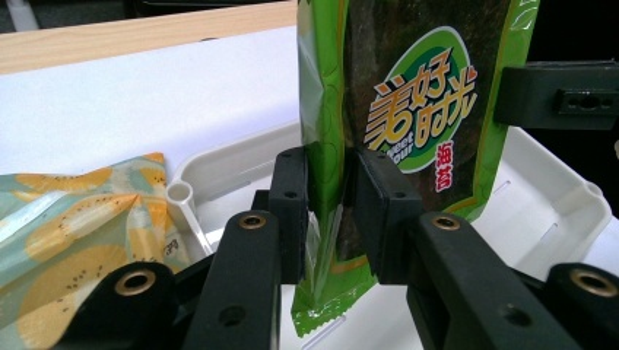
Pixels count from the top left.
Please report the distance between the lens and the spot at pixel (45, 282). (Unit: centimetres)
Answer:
12.7 cm.
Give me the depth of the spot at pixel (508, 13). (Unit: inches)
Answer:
4.0 in.
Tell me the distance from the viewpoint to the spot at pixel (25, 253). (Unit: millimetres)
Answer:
117 mm.
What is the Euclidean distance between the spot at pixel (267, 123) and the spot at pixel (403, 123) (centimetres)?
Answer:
20.5 cm.
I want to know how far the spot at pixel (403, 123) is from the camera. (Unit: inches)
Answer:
4.0 in.
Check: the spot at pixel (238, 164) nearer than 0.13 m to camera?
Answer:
No.
